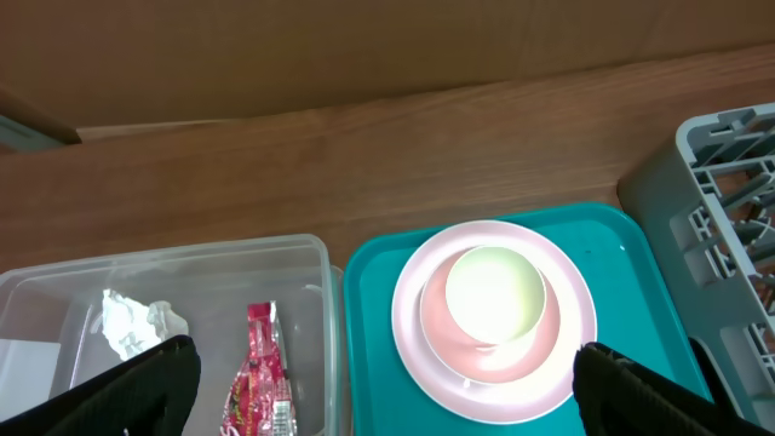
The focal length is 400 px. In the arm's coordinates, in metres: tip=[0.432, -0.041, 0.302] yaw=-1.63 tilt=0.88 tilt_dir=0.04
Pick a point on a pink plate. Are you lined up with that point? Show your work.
Pink plate: at (515, 401)
Where the gripper would land if lowered vertically: (422, 383)
Gap right in the image ≈ 0.081 m
Gap up in the image ≈ -0.014 m
Image right, in the arm's axes = (cos(yaw), sin(yaw)) = (cos(-1.63), sin(-1.63)) = (-0.059, -0.998)
Image up, in the arm's axes = (-sin(yaw), cos(yaw)) = (0.998, -0.059)
Move = gap right × image right + gap up × image up = 0.081 × (-0.059, -0.998) + (-0.014) × (0.998, -0.059) = (-0.019, -0.080) m
Goal = tip + move = (0.432, -0.041) + (-0.019, -0.080) = (0.413, -0.121) m
Length of the move = √((-0.019)² + (-0.080)²) = 0.082 m
Lined up (within 0.02 m)? 0.082 ≥ 0.02, so no
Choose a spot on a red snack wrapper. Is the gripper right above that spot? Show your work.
Red snack wrapper: at (259, 413)
Where the gripper would land if lowered vertically: (422, 383)
Gap right in the image ≈ -0.149 m
Gap up in the image ≈ -0.027 m
Image right, in the arm's axes = (cos(yaw), sin(yaw)) = (cos(-1.63), sin(-1.63)) = (-0.059, -0.998)
Image up, in the arm's axes = (-sin(yaw), cos(yaw)) = (0.998, -0.059)
Move = gap right × image right + gap up × image up = -0.149 × (-0.059, -0.998) + (-0.027) × (0.998, -0.059) = (-0.018, 0.150) m
Goal = tip + move = (0.432, -0.041) + (-0.018, 0.150) = (0.414, 0.109) m
Length of the move = √((-0.018)² + 0.150²) = 0.151 m
Lined up (within 0.02 m)? 0.151 ≥ 0.02, so no
